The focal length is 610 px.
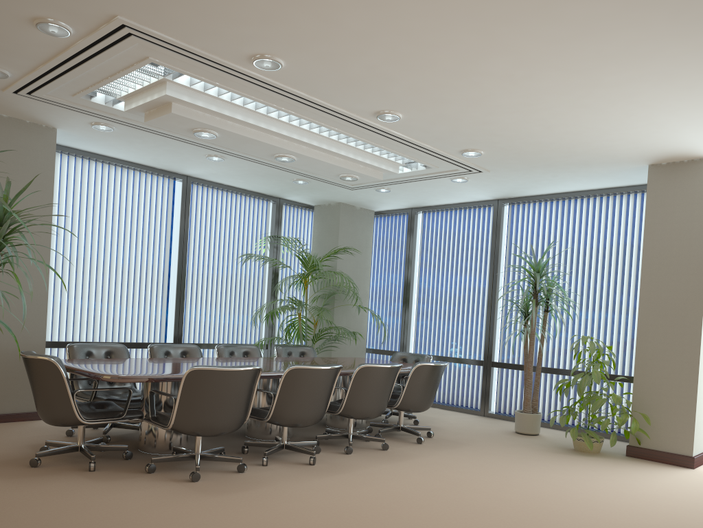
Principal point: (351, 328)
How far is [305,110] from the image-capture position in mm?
5264

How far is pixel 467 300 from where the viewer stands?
29.2 feet

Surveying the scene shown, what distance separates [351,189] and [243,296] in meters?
2.32

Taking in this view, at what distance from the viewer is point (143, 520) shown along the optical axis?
356cm

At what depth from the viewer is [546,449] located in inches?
252

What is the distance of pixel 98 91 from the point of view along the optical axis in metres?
5.16

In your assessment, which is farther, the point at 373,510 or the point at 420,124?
the point at 420,124

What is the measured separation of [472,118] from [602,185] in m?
2.86

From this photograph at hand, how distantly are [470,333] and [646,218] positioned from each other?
314cm

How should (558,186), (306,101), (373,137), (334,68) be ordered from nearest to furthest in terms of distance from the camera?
(334,68)
(306,101)
(373,137)
(558,186)

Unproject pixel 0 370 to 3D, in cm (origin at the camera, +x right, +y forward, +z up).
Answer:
(-351, 605, -42)

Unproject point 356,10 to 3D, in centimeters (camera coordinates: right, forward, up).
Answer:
(3, 350, 184)

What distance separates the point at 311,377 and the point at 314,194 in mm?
4600

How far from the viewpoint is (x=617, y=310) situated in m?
7.39

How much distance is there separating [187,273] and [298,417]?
4.11 m

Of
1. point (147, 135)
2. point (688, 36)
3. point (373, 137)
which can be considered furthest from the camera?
point (147, 135)

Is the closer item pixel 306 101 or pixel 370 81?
pixel 370 81

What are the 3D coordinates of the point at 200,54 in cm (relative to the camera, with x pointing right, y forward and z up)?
(-105, 421, 190)

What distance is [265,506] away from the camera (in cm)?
397

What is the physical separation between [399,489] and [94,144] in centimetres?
518

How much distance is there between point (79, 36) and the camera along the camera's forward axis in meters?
4.07

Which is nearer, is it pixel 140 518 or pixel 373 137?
pixel 140 518

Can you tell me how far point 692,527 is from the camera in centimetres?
408
